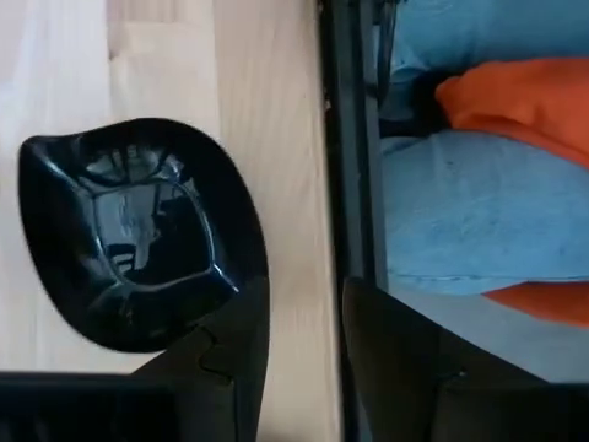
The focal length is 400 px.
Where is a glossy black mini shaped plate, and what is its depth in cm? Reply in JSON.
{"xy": [144, 232], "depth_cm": 16.5}
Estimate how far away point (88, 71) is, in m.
0.172
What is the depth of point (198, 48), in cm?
18.1
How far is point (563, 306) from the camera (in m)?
0.499
